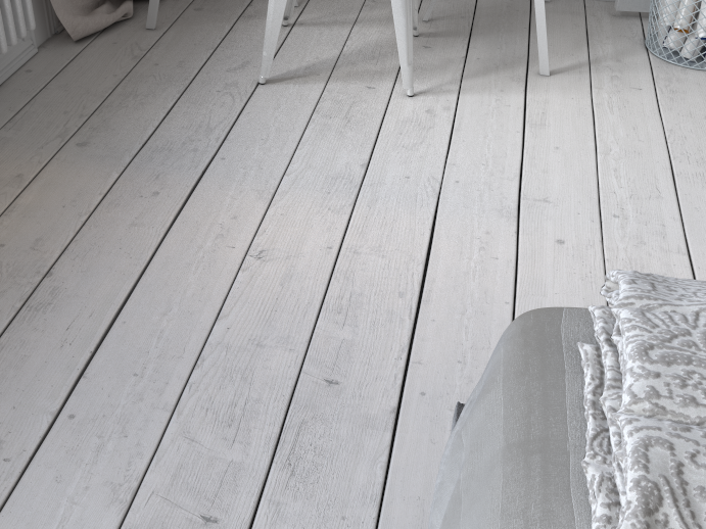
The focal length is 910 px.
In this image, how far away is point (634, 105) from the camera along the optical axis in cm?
235

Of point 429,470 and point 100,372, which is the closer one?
point 429,470

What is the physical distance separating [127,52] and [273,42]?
455 millimetres

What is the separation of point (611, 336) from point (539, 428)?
0.11 metres

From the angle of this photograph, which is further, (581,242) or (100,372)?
(581,242)

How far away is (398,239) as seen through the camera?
1834 millimetres

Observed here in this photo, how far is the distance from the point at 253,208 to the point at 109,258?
1.05 feet

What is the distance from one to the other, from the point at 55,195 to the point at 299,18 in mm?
1106

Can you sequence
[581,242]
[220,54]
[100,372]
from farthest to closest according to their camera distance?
[220,54] > [581,242] > [100,372]

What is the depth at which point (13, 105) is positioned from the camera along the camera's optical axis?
221cm

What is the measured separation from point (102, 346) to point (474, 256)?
0.73 meters

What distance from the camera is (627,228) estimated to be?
190cm

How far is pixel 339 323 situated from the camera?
162 cm

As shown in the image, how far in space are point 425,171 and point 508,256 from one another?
35cm

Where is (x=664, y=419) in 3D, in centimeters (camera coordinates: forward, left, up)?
(67, -23, -11)

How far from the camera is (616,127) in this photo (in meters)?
2.25

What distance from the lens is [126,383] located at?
4.88 feet

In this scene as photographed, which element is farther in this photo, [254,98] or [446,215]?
[254,98]

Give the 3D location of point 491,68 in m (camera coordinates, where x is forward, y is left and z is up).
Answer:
(2.49, -0.39, 0.54)

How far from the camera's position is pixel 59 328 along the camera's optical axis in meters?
1.58

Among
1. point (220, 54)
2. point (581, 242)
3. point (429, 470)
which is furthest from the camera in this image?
point (220, 54)

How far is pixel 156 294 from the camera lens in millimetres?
1666

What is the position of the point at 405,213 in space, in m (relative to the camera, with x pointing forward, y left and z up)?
(1.91, -0.11, 0.11)
